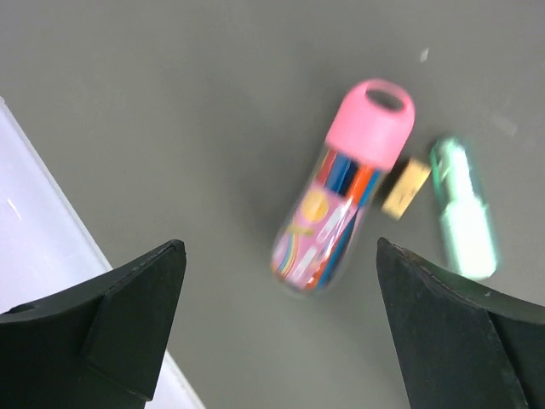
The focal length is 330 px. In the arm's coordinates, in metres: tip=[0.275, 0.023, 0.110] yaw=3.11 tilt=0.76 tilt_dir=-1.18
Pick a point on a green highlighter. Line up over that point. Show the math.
Green highlighter: pixel (466, 221)
Spot straight below the gripper: (311, 222)
Gap right in the picture ≈ 0.084 m
Gap up in the picture ≈ 0.001 m
Picture right, in the arm's axes = (cos(yaw), sin(yaw)) = (cos(3.11), sin(3.11)) = (-1.000, 0.032)
Picture up, in the arm's axes = (-sin(yaw), cos(yaw)) = (-0.032, -1.000)
Move = gap right × picture right + gap up × picture up = 0.084 × (-1.000, 0.032) + 0.001 × (-0.032, -1.000) = (-0.084, 0.002) m
Target = tip + move = (0.275, 0.023) + (-0.084, 0.002) = (0.191, 0.025) m
Length of the move = √((-0.084)² + 0.002²) = 0.084 m
Lined up already (within 0.02 m)? 0.084 ≥ 0.02, so no
